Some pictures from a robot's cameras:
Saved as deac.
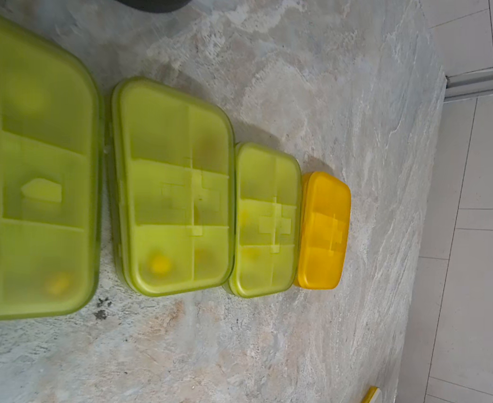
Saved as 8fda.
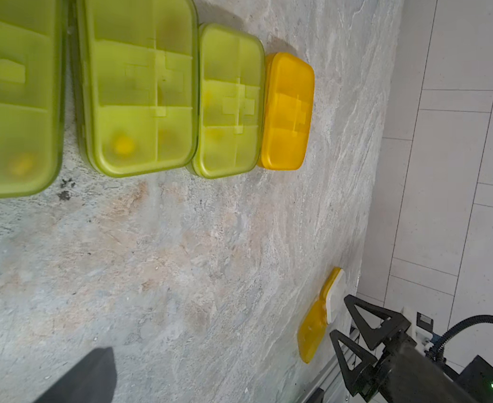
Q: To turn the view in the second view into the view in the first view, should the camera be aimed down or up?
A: up
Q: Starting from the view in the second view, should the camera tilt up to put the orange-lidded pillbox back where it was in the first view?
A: yes
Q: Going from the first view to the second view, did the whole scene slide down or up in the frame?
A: up
